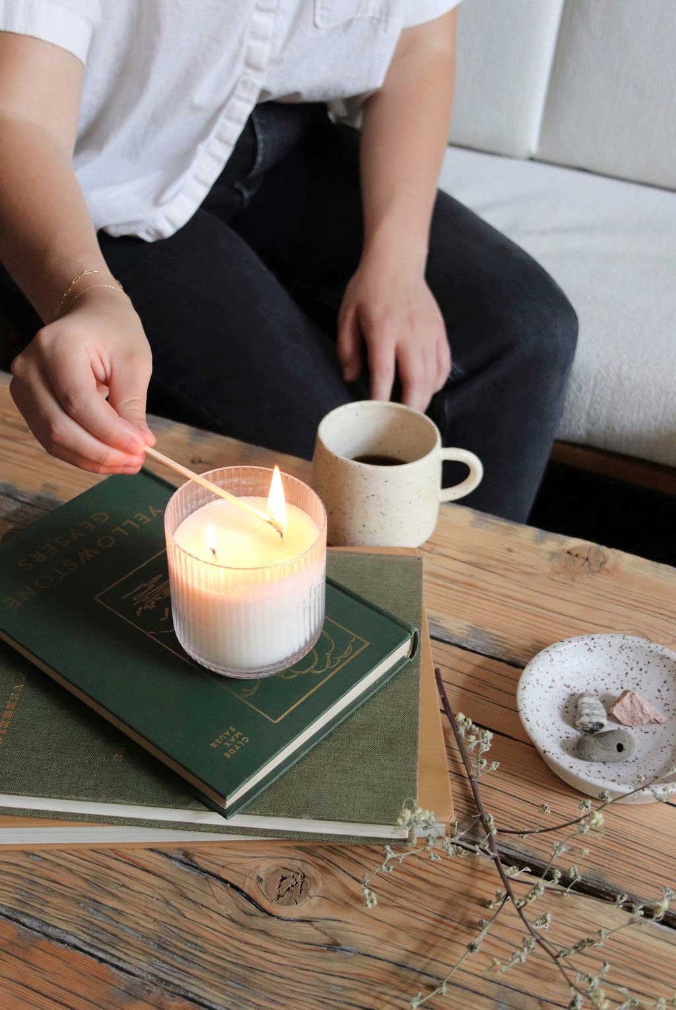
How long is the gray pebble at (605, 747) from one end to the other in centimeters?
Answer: approx. 3.3 cm
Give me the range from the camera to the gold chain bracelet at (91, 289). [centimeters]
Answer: approx. 86.9 cm
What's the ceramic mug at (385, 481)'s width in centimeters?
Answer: approx. 10.0 cm
